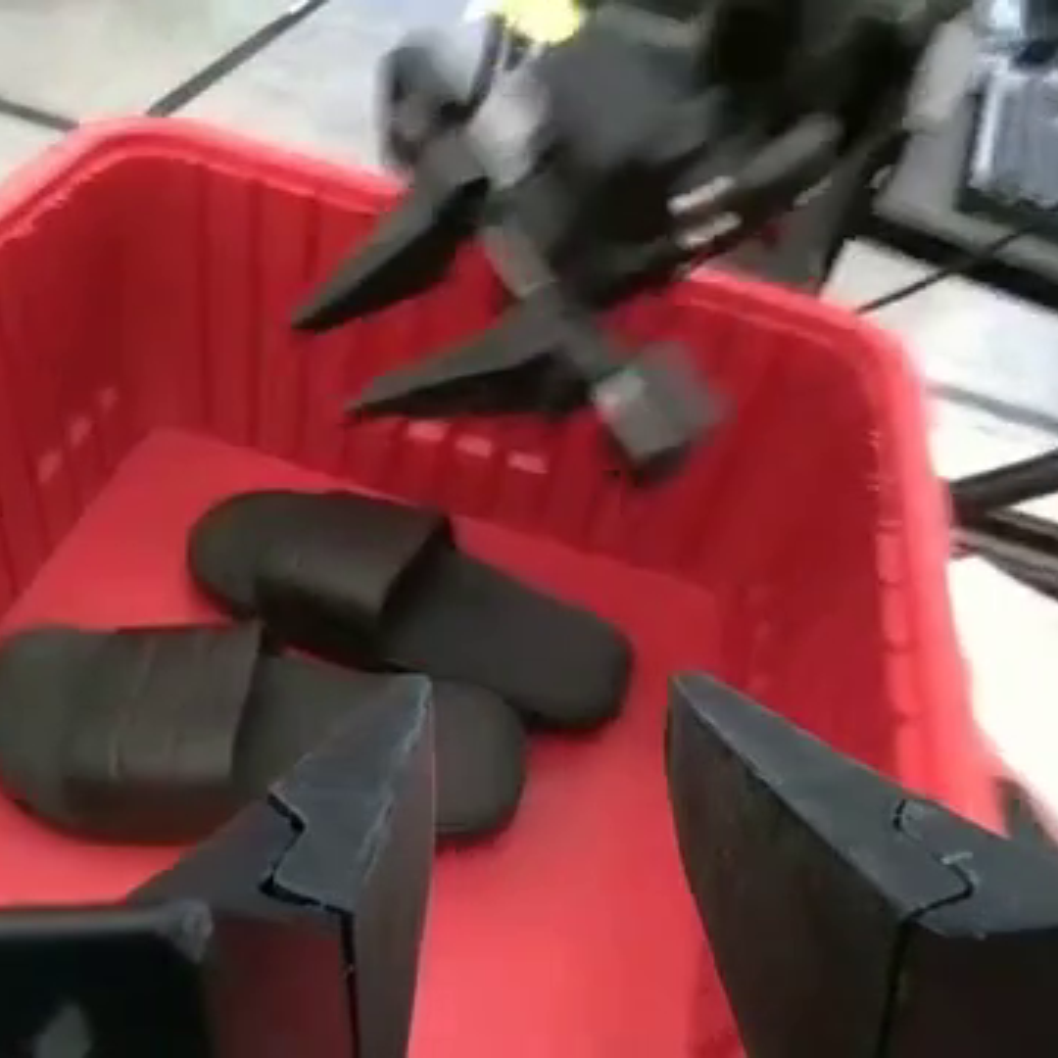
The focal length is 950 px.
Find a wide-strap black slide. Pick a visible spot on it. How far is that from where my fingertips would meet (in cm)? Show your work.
Where the fingertips would meet: pixel (551, 706), depth ~ 11.0 cm
Wide-strap black slide: pixel (333, 562), depth ~ 50.2 cm
Ahead = object depth - fingertip depth = 50.2 - 11.0 = 39.2 cm
Right of the fingertips ~ -7.8 cm
Down from the fingertips ~ -0.7 cm
Straight-line distance = sqrt(ahead**2 + right**2 + down**2) = sqrt(39.2**2 + (-7.8)**2 + (-0.7)**2) = 40.0 cm
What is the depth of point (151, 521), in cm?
57.3
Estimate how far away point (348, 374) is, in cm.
56.9
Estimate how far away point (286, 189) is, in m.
0.50
